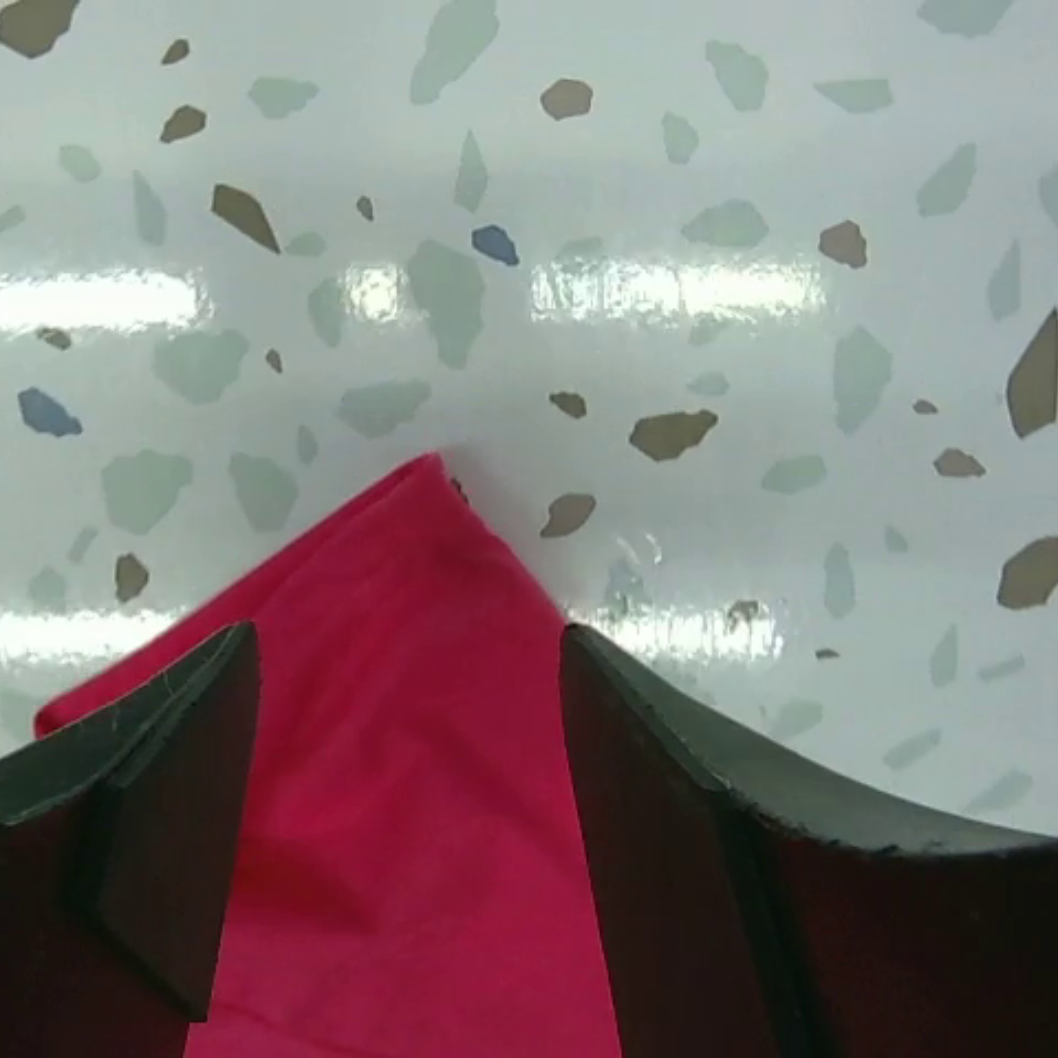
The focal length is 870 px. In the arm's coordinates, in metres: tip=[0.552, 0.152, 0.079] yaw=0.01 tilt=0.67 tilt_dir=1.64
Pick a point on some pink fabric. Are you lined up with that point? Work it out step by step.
Pink fabric: pixel (408, 920)
Spot straight below the gripper: (419, 576)
Offset right in the picture ~ -0.003 m
Offset up in the picture ~ -0.094 m
Picture right, in the arm's axes = (cos(yaw), sin(yaw)) = (cos(0.01), sin(0.01)) = (1.000, 0.010)
Picture up, in the arm's axes = (-sin(yaw), cos(yaw)) = (-0.010, 1.000)
Move = offset right * picture right + offset up * picture up = -0.003 * (1.000, 0.010) + (-0.094) * (-0.010, 1.000) = (-0.002, -0.094) m
Goal = tip + move = (0.552, 0.152) + (-0.002, -0.094) = (0.550, 0.058) m
Distance to move = sqrt((-0.002)**2 + (-0.094)**2) = 0.094 m
Lined up (within 0.02 m)? 0.094 >= 0.02, so no
